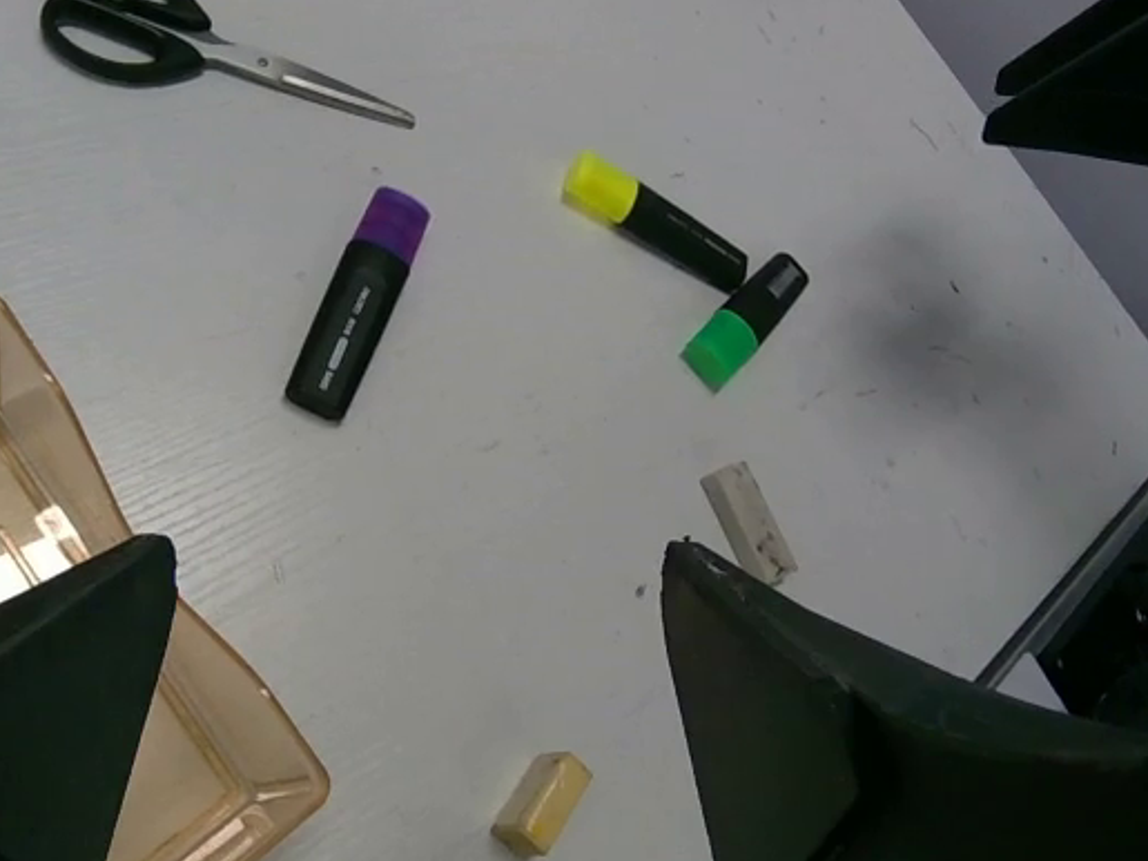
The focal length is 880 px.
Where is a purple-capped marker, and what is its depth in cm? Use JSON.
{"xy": [375, 264], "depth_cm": 34.2}
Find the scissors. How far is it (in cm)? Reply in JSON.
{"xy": [88, 5], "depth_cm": 34.3}
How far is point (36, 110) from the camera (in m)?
0.325
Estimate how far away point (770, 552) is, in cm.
38.1
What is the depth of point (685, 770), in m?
0.337
